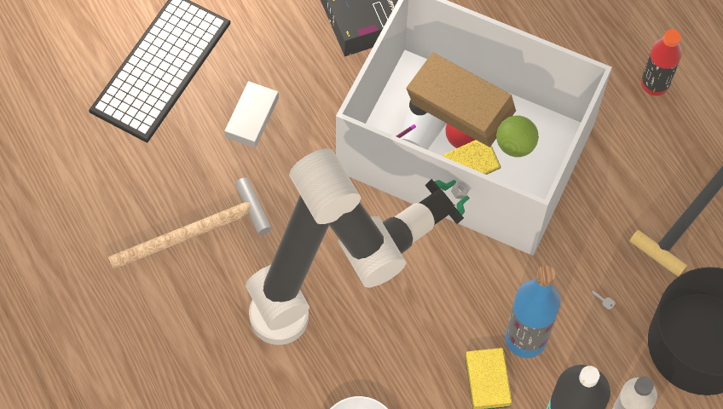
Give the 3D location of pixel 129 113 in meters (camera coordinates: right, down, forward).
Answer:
(-0.437, -0.171, 3.067)

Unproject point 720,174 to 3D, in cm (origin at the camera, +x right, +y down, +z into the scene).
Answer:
(66.7, -5.6, 302.2)

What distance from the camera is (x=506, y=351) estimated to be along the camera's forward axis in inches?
114.07

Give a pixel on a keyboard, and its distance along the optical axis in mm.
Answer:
(159, 67), 3109 mm

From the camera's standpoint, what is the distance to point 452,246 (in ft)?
9.780

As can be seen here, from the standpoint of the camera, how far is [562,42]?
3165 millimetres

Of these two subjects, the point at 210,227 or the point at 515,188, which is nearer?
the point at 515,188

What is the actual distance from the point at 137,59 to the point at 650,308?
3.520ft

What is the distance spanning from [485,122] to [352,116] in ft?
0.812

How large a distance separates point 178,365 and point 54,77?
63.7cm

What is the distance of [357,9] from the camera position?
10.235 feet

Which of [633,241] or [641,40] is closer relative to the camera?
[633,241]

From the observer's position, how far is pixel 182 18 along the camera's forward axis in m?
3.156

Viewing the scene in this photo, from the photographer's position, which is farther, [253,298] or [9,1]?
[9,1]

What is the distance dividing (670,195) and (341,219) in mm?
778

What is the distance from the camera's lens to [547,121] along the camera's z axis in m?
3.089

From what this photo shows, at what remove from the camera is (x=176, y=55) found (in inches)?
122.91

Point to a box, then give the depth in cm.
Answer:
[460,99], 288.4 cm

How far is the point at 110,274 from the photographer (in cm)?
294.8
